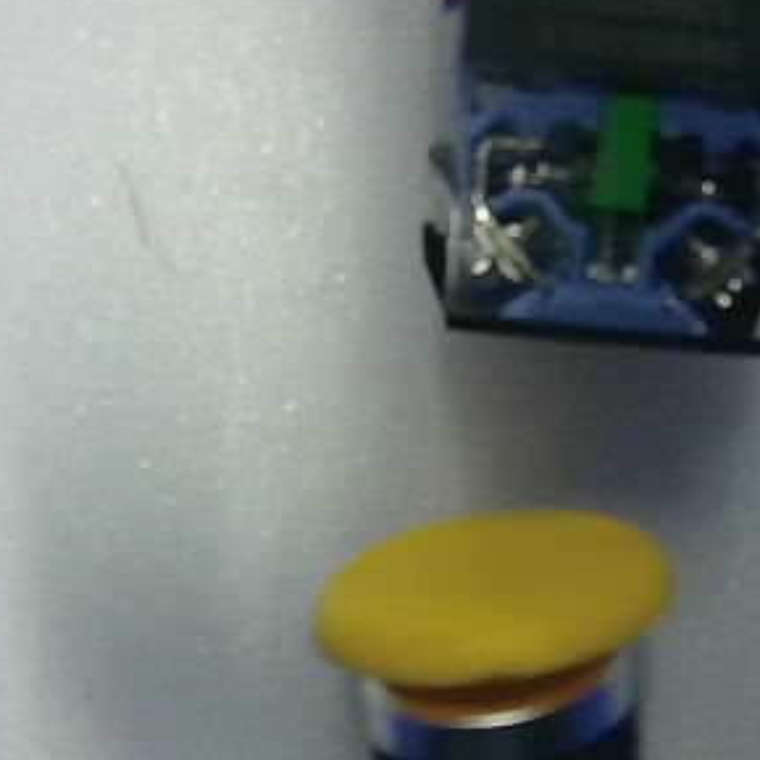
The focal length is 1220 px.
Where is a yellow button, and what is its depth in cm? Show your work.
Location: (508, 595)
Opposite edges: (317, 620), (669, 576)
Apparent size = sqrt((669 - 317)**2 + (620 - 576)**2) = 355 px
Physical size ~ 3.8 cm
Depth = focal length * physical size / apparent size = 1220 * 3.8 / 355 = 13.1 cm
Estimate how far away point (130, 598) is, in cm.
15.2
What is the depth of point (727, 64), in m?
0.111
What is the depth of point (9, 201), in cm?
14.4
